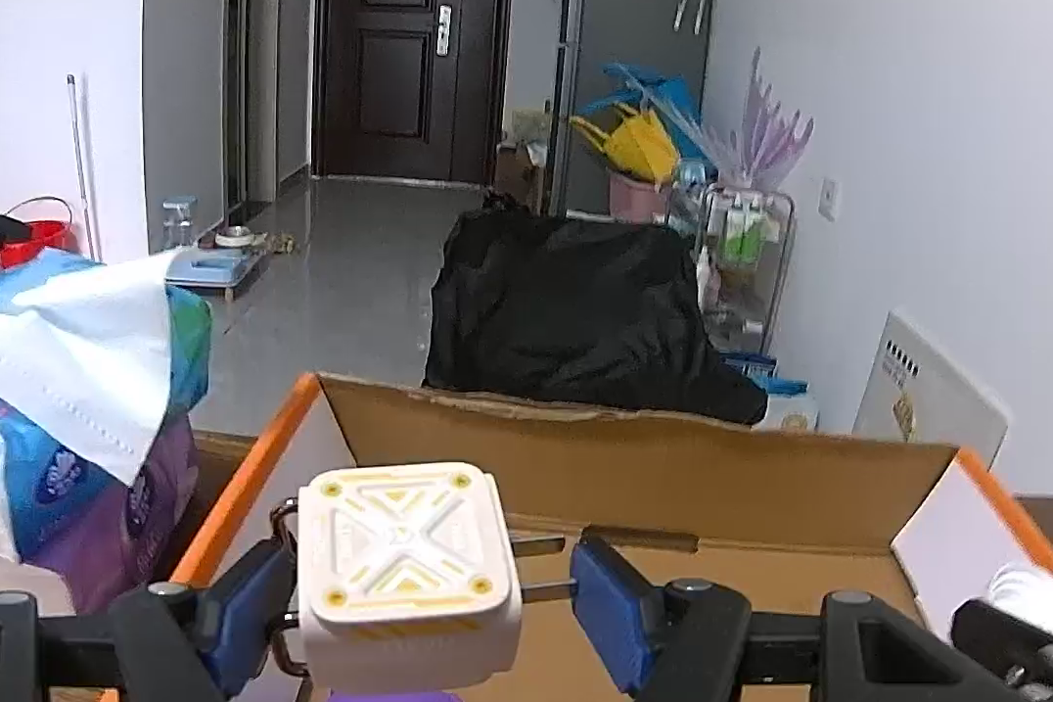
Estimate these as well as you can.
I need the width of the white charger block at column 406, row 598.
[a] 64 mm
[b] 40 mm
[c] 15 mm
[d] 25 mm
b
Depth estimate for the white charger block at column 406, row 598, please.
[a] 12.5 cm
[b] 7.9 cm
a
